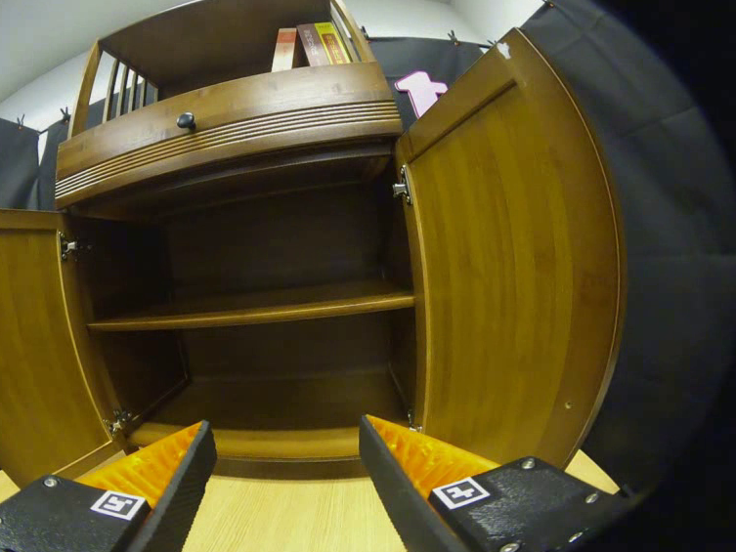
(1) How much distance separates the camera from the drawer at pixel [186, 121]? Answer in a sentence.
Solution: In camera coordinates, the drawer at pixel [186, 121] has a depth of 32.1 cm.
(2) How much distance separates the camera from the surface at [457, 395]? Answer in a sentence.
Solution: In camera coordinates, the surface at [457, 395] has a depth of 30.8 cm.
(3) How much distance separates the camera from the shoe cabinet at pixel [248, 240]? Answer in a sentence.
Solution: In camera coordinates, the shoe cabinet at pixel [248, 240] has a depth of 74.6 cm.
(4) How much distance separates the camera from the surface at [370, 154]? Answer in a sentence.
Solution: In camera coordinates, the surface at [370, 154] has a depth of 39.6 cm.
